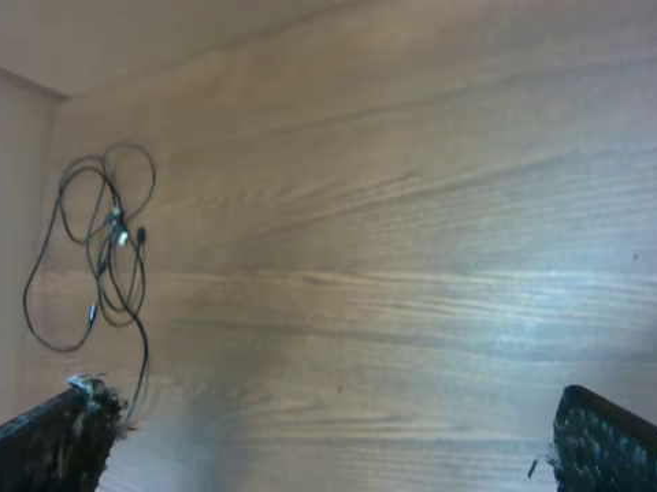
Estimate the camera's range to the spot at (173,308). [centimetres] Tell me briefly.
Approximately 71.4 cm.
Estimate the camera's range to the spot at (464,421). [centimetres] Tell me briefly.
Approximately 46.1 cm.
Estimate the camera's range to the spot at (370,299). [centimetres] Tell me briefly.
Approximately 53.7 cm.
